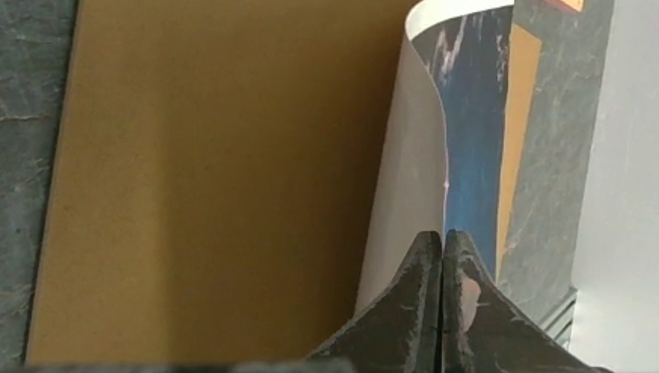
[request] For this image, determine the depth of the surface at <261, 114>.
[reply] 0.274 m.
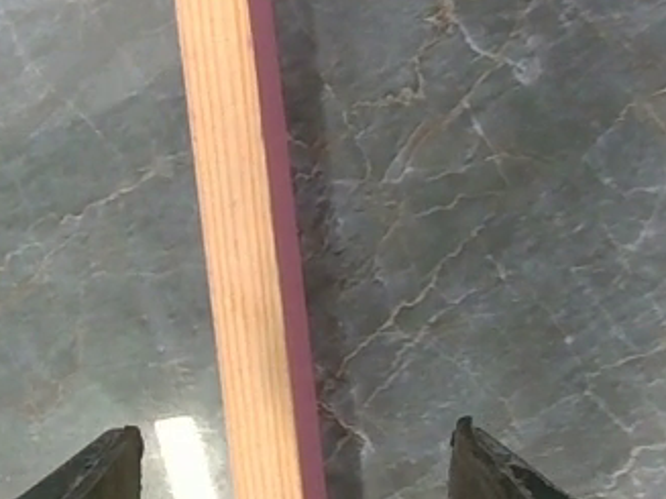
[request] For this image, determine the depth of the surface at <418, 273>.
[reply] 0.194 m.
